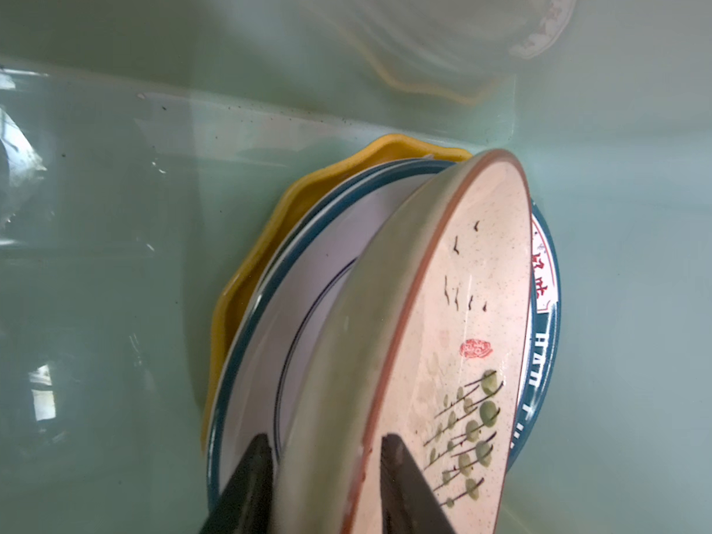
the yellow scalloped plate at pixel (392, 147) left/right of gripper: right
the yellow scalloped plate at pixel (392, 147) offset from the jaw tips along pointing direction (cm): 10.8
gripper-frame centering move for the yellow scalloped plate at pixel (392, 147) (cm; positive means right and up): (3.1, 4.0)
